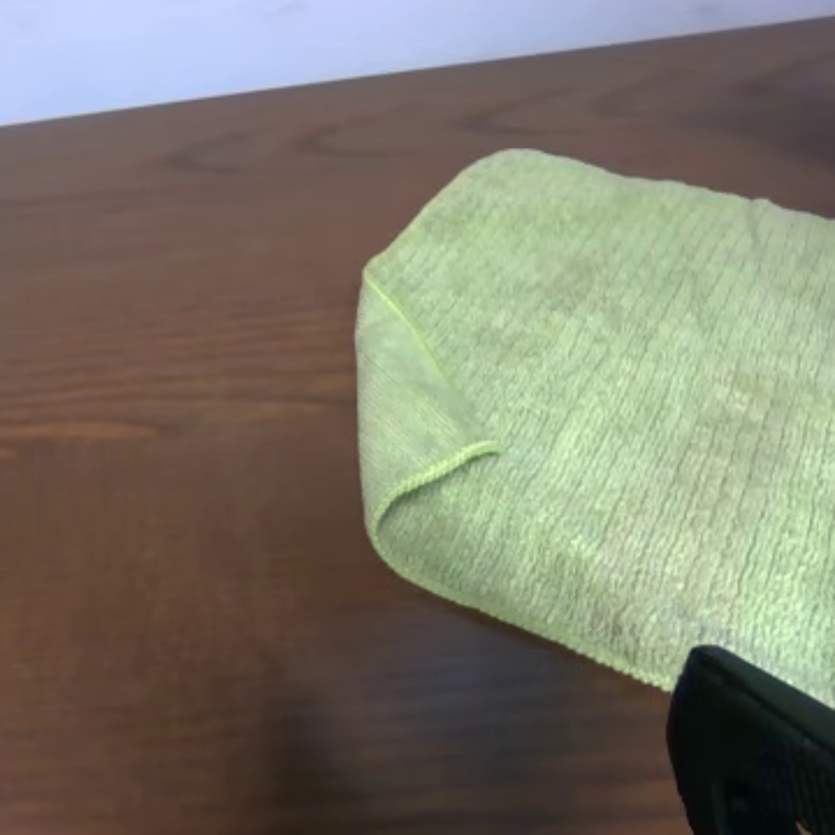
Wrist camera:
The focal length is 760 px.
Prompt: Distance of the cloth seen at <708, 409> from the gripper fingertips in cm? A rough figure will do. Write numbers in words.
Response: Twenty-six centimetres.

